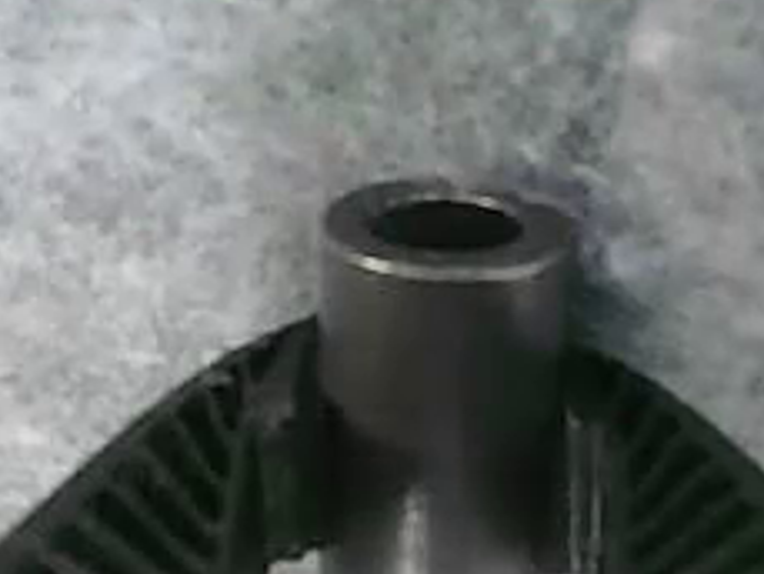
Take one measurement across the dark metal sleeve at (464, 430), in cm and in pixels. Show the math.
True size ≈ 1.7 cm
Opposite edges: (329, 423), (559, 436)
Size in the image = sqrt((559 - 329)^2 + (436 - 423)^2) = 230 px
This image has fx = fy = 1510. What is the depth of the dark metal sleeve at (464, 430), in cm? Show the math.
Depth = focal length * true size / size in the image = 1510 * 1.7 / 230 = 11.2 cm
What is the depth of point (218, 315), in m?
0.13
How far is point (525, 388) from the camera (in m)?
0.11
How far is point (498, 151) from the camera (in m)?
0.12
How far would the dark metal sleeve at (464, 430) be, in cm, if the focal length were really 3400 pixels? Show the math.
Depth = focal length * true size / size in the image = 3400 * 1.7 / 230 = 25.1 cm
